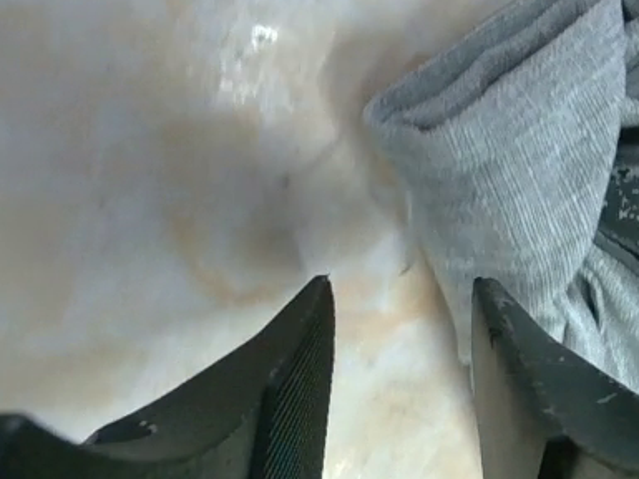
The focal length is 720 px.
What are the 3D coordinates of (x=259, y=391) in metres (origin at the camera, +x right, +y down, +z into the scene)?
(-0.007, 0.018, 0.090)

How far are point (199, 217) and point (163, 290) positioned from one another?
16 millimetres

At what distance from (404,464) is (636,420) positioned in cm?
13.4

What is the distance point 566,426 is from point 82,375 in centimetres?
9.8

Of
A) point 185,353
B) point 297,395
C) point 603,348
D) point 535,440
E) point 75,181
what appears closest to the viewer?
point 535,440

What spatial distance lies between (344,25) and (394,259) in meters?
0.06

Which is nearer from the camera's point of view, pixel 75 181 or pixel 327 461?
pixel 75 181

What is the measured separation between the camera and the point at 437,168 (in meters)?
0.14

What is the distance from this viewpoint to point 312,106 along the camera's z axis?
0.14 metres

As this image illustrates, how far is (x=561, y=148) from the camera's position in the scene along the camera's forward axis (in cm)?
13.4

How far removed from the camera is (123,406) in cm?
14.9

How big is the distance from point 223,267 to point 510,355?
6.6cm

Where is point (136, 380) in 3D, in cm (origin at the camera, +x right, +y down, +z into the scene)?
(-3.5, 2.8, 14.8)

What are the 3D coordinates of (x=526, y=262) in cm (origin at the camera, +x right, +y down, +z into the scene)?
(4.1, 0.5, 13.9)

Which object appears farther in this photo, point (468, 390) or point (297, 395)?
point (468, 390)

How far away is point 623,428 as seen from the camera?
0.236 feet

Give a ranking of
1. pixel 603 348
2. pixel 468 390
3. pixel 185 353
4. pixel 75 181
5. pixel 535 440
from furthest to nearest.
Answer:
pixel 468 390 → pixel 603 348 → pixel 185 353 → pixel 75 181 → pixel 535 440

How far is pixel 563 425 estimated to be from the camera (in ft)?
0.24

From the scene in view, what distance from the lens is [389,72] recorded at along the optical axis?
5.70 inches

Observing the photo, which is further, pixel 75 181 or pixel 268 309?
pixel 268 309

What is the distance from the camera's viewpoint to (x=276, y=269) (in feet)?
0.50

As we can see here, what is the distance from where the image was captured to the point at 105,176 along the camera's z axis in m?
0.13

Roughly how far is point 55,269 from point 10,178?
18mm
